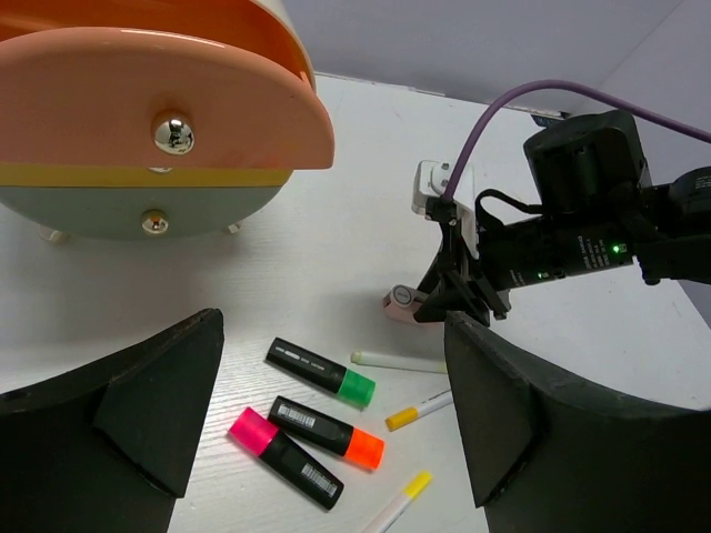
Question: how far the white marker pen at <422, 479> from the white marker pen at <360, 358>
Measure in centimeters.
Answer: around 12.2 centimetres

